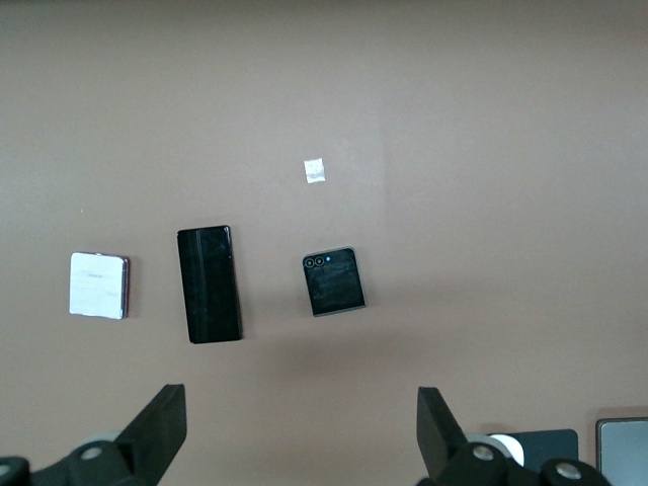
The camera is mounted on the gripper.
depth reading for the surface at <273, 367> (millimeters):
539
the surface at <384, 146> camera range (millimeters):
512
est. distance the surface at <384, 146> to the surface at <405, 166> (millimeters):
38
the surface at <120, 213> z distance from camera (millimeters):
529
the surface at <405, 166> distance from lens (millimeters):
513
